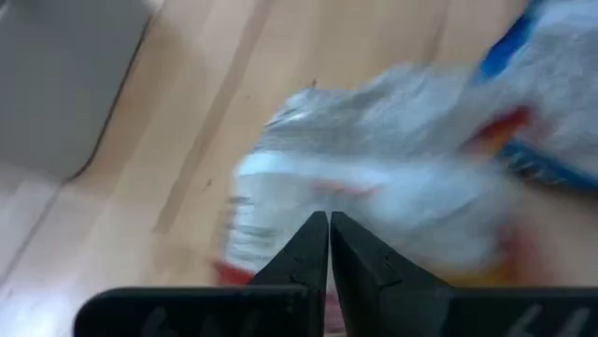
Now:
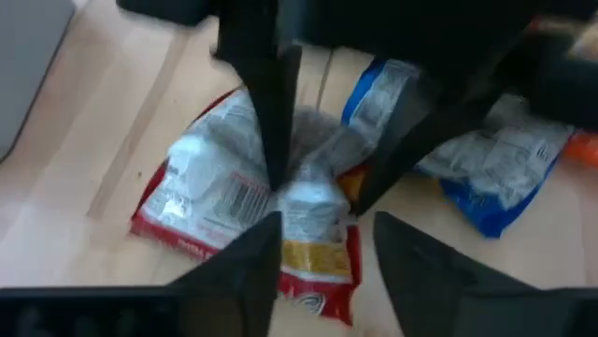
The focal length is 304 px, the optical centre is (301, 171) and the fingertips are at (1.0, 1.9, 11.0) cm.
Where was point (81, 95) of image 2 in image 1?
[155, 99]
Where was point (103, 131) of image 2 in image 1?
[173, 136]
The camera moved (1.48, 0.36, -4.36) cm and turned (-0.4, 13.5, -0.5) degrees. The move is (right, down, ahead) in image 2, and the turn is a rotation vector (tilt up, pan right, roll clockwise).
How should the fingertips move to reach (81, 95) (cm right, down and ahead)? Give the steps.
In image 1: (155, 99)
Lens distortion: small
Corrected for the turn = (155, 99) rotated by (0.4, -13.5, 0.5) degrees = (54, 83)
Shift in x = 54 - 81 = -27 px
Pixels from centre = 54 - 301 = -247 px
Depth = (focal length * move right - pixels from centre * move ahead) / shift = (304 * 1.48 - (-247) * (-4.36)) / (-27) = (449.92 - 1076.92) / (-27) = -627 / (-27) = 23.2 cm
Right of the camera ≈ -17.0 cm
Down from the camera ≈ -5.9 cm
From the fingertips = (right, down, depth) - fingertips = (-17.0, -5.9, 23.2) - (1.0, 1.9, 11.0) = (-18.0, -7.8, 12.2) cm
If I closed now, would that point be between the fingertips? no
